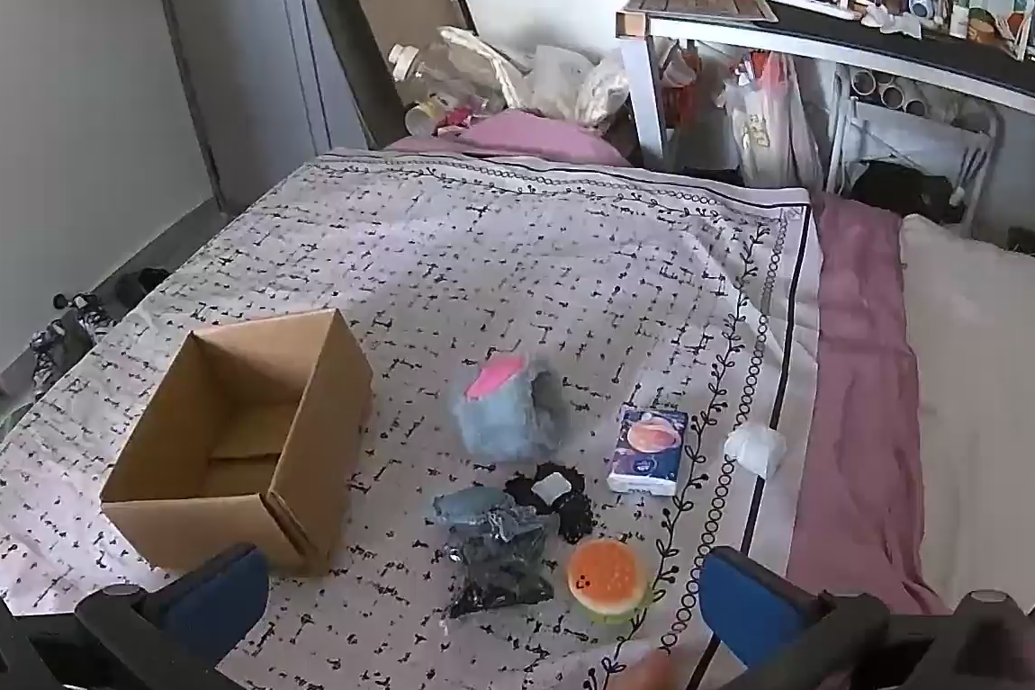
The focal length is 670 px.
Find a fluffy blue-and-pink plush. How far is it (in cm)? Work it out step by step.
Location: (508, 407)
Edges: (458, 429), (564, 397)
Span in the image = sqrt((564 - 458)^2 + (429 - 397)^2) = 111 px
True span ≈ 8.4 cm
Distance from the camera = focal length * true span / span in the image = 670 * 8.4 / 111 = 50.7 cm
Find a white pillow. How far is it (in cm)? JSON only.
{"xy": [1019, 407], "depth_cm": 49.7}
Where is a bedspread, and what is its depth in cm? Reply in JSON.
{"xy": [462, 263], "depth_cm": 74.0}
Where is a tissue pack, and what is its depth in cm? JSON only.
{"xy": [649, 462], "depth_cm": 47.6}
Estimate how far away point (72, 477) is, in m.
0.568
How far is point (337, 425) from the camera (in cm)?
49.2
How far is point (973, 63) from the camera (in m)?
0.649
